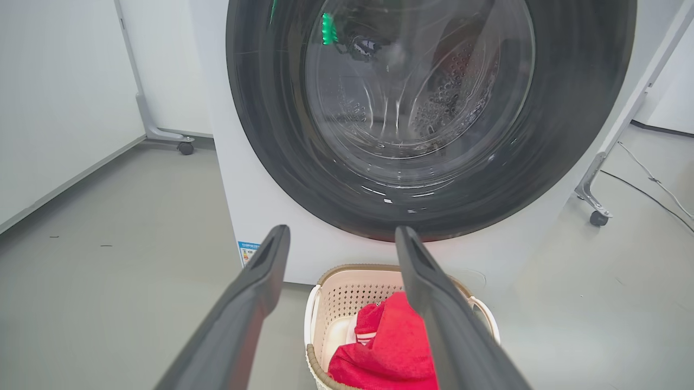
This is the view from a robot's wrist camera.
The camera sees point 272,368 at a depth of 41.9cm.
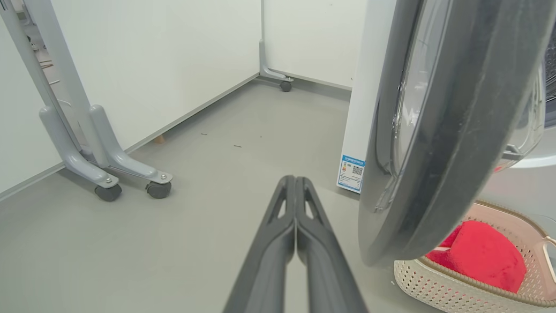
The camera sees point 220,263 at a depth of 50.4cm.
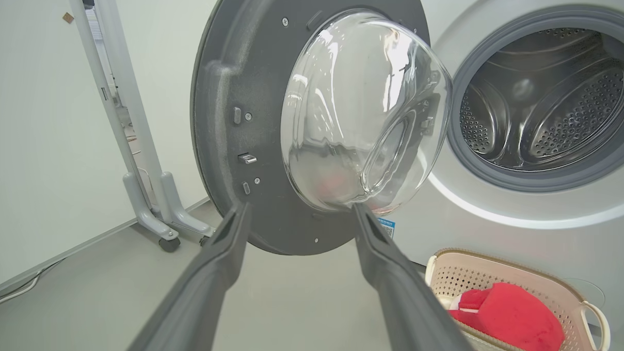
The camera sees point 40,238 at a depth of 58.4cm.
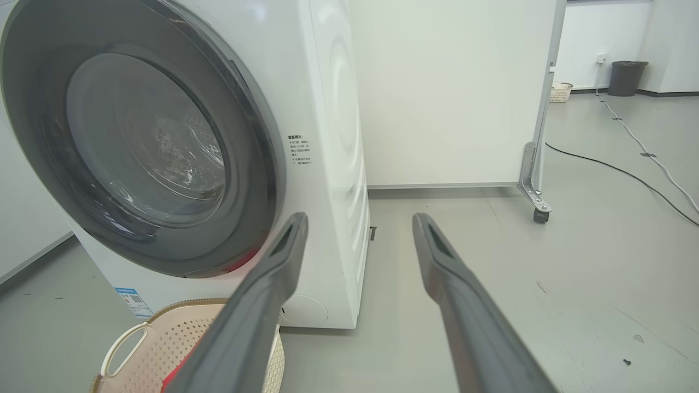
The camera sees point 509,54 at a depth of 72.3cm.
